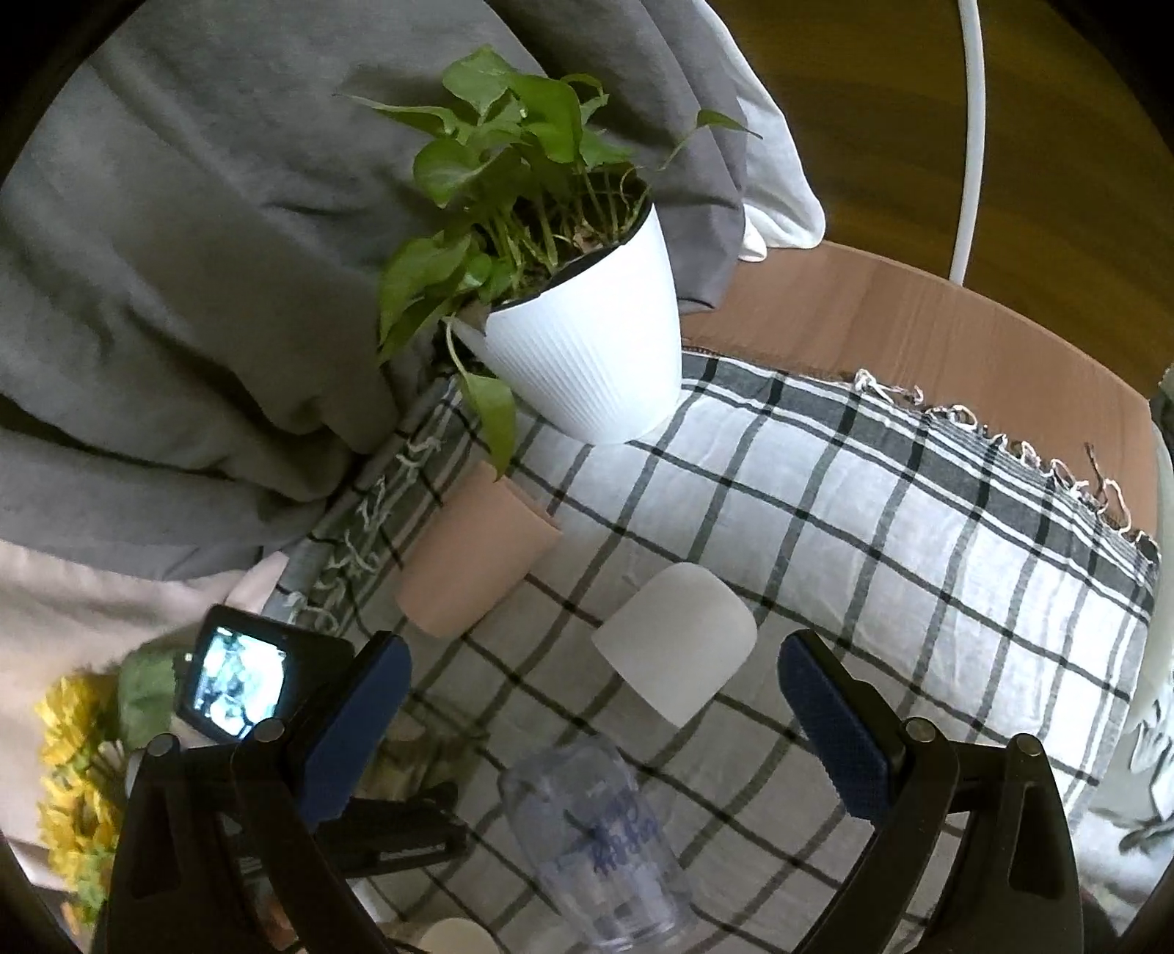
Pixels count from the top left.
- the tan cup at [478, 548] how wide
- 6.7 cm, roughly.
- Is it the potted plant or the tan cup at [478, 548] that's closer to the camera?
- The potted plant.
